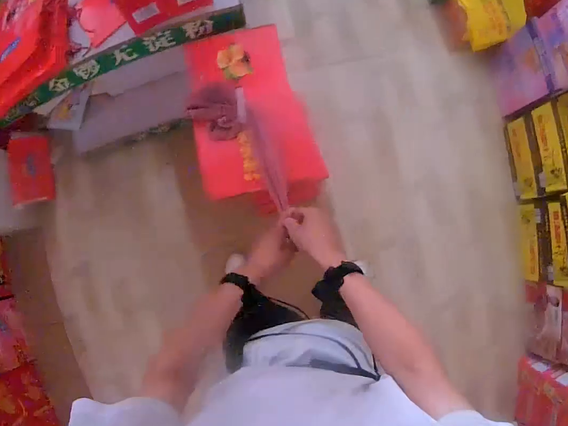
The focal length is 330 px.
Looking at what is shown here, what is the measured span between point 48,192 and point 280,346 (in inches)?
64.52

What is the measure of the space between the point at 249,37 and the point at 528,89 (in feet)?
4.644

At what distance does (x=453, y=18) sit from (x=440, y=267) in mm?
1382

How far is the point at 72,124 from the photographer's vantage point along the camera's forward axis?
1392mm

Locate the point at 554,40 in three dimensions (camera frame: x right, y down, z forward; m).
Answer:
(1.229, -0.792, 0.971)

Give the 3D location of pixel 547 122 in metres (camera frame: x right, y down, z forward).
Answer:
(1.274, -0.428, 1.183)

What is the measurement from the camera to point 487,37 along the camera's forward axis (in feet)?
4.185

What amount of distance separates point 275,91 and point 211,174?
0.810 ft

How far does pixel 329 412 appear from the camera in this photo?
0.999 ft

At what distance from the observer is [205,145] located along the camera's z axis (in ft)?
2.428

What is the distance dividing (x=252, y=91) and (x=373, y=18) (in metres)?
1.449

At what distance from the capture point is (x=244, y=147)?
2.413ft

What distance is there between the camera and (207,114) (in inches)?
29.21

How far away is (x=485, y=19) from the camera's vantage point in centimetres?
123.3

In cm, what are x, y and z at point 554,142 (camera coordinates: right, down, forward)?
(128.1, -32.2, 115.4)

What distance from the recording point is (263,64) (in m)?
0.748

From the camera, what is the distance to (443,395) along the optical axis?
33.1cm
